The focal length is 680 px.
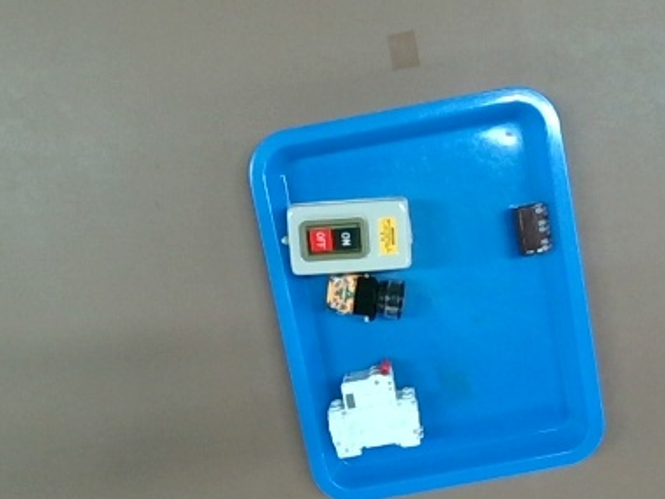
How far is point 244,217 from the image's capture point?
0.618 m

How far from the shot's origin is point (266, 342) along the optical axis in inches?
24.60

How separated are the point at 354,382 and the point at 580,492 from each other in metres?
0.244

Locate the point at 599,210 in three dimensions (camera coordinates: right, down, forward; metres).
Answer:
(0.238, -0.035, 0.588)

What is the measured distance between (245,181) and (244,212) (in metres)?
0.028

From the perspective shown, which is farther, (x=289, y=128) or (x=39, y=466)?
(x=39, y=466)

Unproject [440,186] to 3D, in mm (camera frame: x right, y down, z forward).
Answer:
(96, -55, 599)

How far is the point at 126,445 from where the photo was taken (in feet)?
2.115

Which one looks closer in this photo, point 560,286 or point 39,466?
point 560,286

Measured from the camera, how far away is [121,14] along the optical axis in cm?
61.4

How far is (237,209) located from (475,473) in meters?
0.318

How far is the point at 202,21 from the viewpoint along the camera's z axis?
608 millimetres

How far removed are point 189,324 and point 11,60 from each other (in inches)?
10.84

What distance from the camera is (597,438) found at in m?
0.582

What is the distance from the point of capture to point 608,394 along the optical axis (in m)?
0.600

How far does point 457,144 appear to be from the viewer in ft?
1.952

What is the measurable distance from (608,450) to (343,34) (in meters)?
0.448

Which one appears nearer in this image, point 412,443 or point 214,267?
point 412,443

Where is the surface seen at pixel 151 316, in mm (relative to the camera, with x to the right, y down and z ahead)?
(-163, 61, 633)

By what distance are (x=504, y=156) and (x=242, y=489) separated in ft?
1.284

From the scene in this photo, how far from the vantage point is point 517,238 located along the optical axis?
59.5cm
